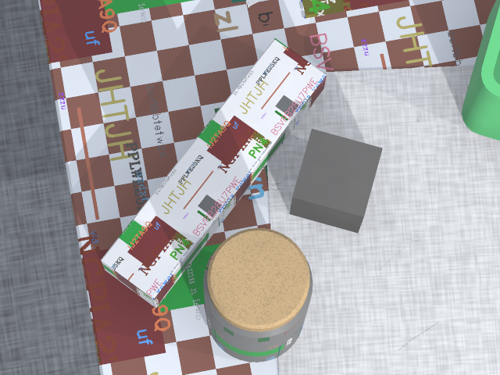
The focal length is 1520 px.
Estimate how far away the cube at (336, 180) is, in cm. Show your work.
Physical size ≈ 4.9 cm
Edges: (299, 171), (371, 190)
Apparent size = sqrt((371 - 299)^2 + (190 - 171)^2) = 74 px
Distance = focal length * physical size / apparent size = 1520 * 4.9 / 74 = 100.6 cm
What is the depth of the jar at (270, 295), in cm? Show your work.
Physical size ≈ 6.4 cm
Edges: (204, 295), (311, 295)
Apparent size = 311 - 204 = 107 px
Distance = focal length * physical size / apparent size = 1520 * 6.4 / 107 = 90.9 cm
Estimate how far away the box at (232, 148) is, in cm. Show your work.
Physical size ≈ 19.5 cm
Edges: (126, 286), (302, 58)
Apparent size = sqrt((302 - 126)^2 + (286 - 58)^2) = 288 px
Distance = focal length * physical size / apparent size = 1520 * 19.5 / 288 = 102.9 cm
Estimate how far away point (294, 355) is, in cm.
102.3
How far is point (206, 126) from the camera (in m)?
1.024
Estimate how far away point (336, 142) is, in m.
1.009
